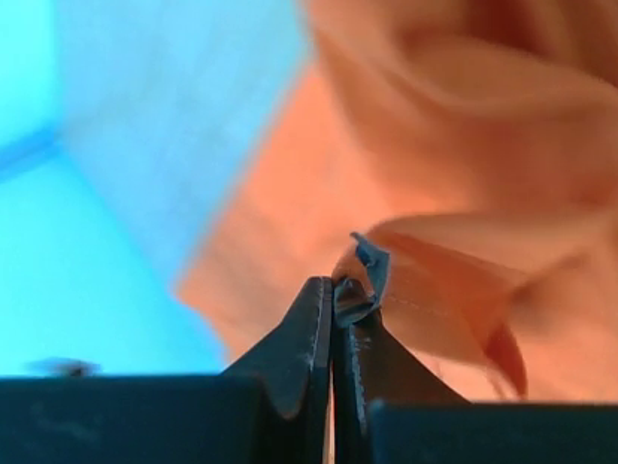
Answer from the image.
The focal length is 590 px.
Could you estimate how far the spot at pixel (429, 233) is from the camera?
144 millimeters.
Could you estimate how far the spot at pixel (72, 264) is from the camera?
844 millimeters.
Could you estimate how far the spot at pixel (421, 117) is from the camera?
171 millimeters.
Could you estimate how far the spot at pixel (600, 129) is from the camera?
138 millimeters.
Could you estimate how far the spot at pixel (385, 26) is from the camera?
154 millimeters.
